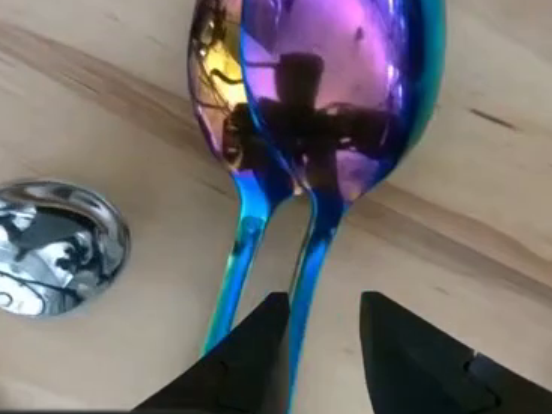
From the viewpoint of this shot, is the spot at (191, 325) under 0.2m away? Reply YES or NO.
YES.
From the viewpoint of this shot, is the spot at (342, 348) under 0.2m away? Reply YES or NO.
YES.
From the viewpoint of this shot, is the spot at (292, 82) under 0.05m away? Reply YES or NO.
NO.
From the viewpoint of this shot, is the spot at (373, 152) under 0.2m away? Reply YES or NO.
YES.
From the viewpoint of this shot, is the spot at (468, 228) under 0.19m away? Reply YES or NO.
YES.
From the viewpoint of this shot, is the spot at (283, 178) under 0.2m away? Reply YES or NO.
YES.
